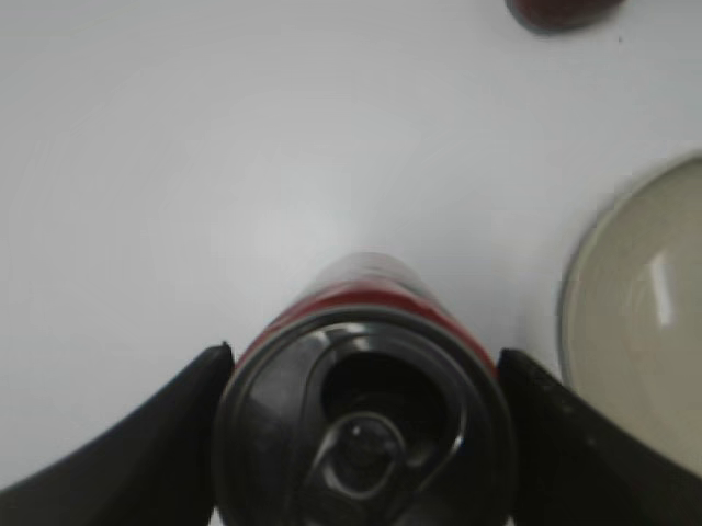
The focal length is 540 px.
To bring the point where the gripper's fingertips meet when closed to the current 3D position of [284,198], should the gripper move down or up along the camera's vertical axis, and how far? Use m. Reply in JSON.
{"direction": "up", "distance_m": 0.058}

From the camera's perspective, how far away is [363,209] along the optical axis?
0.311 m

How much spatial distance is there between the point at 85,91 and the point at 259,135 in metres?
0.105

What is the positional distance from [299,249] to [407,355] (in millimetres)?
219

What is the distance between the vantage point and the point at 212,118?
1.033ft

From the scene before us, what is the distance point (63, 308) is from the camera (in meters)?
0.308

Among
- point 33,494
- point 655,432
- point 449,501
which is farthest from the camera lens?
point 655,432

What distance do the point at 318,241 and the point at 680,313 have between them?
7.79 inches

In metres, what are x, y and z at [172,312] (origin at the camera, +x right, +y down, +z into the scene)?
(-0.101, 0.039, 0.308)

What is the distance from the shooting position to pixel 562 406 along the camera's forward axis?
0.300ft

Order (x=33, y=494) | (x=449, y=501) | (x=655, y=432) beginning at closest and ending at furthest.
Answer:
(x=33, y=494), (x=449, y=501), (x=655, y=432)

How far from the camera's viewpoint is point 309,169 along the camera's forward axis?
1.025 ft

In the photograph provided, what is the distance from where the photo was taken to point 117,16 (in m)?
0.319

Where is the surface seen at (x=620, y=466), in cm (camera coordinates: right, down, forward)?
(3.7, 3.0, 7.4)

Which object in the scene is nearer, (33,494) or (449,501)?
(33,494)

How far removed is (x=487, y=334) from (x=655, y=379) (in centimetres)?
8.7

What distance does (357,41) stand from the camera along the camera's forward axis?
31.8 cm

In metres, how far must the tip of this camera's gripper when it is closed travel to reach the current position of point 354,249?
0.191

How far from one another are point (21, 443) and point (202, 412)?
27.2 cm

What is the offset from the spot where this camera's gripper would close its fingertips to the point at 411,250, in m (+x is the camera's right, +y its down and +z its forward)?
(0.033, -0.029, 0.189)

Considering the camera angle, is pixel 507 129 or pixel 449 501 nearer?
pixel 449 501

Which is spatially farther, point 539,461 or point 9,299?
point 9,299

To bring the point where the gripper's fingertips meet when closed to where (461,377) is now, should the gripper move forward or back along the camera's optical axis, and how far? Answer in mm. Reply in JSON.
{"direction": "back", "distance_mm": 26}

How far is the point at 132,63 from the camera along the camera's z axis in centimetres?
31.8

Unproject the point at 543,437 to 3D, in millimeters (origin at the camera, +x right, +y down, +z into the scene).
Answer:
(32, 32, 92)

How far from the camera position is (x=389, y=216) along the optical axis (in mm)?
311

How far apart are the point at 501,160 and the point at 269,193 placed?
0.445 feet
